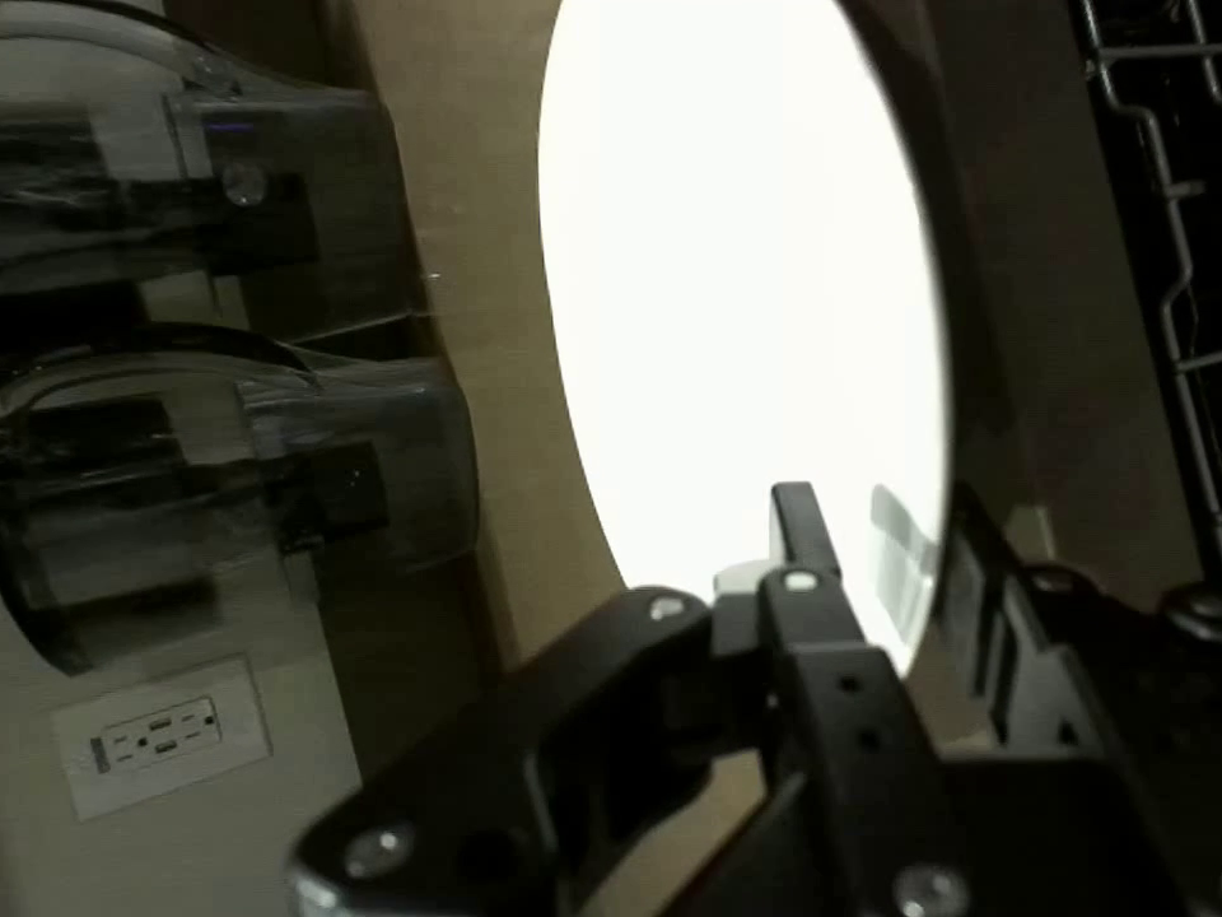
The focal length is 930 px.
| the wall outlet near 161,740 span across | 7.9 cm |
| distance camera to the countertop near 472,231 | 48.8 cm |
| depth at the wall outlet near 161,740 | 65.8 cm |
